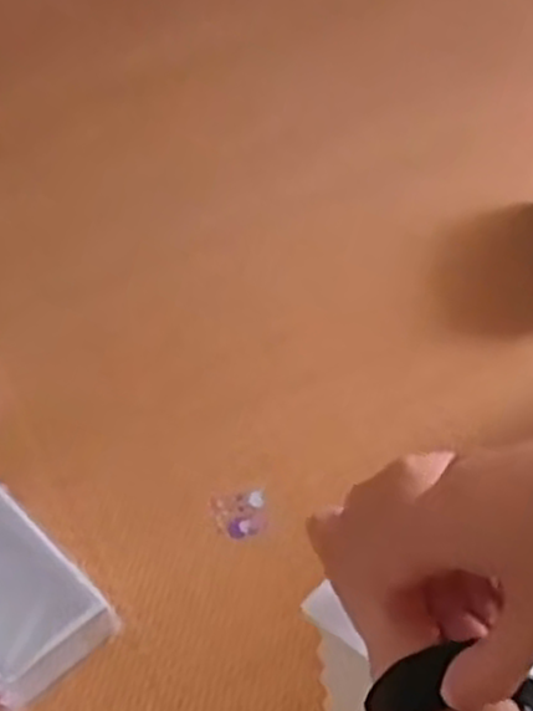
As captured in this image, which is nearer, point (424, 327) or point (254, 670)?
point (254, 670)

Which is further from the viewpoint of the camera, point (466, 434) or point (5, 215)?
point (5, 215)

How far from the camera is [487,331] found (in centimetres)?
106.1

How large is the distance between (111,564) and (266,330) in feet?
1.042

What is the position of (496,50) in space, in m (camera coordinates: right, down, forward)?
(0.306, -0.402, 1.356)

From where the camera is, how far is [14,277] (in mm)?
1122

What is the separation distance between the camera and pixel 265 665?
825 millimetres

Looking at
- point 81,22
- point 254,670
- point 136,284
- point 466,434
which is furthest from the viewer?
point 81,22

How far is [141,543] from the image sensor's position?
91.2 centimetres

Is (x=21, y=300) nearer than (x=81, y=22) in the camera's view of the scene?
Yes

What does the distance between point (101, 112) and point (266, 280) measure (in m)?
0.409

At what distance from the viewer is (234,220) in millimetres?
1148

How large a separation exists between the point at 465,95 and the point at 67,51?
557mm

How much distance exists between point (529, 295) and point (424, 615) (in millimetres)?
823

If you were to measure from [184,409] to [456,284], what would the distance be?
335 millimetres

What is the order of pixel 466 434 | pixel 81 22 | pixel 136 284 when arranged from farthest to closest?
pixel 81 22 > pixel 136 284 > pixel 466 434

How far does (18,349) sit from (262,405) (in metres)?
0.291

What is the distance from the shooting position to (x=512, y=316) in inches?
42.31

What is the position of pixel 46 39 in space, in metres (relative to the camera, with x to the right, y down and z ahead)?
(-0.319, -0.450, 1.431)

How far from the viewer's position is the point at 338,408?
100.7 cm

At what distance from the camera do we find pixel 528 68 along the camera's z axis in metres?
1.332

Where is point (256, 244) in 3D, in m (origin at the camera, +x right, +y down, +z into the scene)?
(-0.012, -0.124, 1.111)

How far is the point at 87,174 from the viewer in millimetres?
1226
